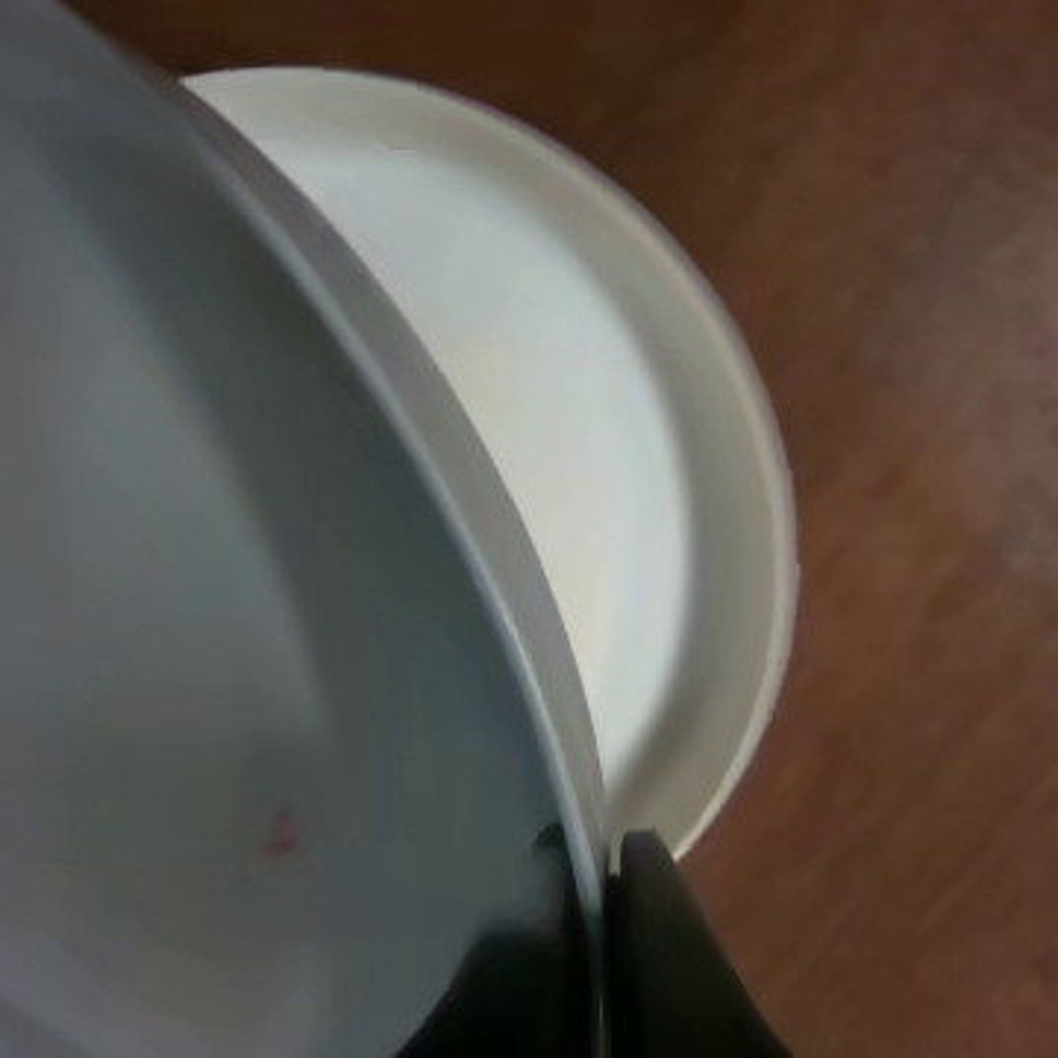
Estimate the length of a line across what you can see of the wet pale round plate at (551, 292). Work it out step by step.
Actual span ≈ 14.9 cm
Edges: (390, 81), (759, 730)
Span in the image = √((759 − 390)² + (730 − 81)²) = 747 px
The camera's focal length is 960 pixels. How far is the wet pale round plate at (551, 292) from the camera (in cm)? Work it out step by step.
Distance from the camera = focal length × actual span ÷ span in the image = 960 × 14.9 ÷ 747 = 19.1 cm
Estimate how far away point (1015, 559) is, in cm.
20.4
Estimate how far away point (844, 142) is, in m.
0.190
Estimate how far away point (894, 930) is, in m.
0.220
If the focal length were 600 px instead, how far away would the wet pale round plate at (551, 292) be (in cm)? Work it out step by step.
Distance from the camera = focal length × actual span ÷ span in the image = 600 × 14.9 ÷ 747 = 12.0 cm
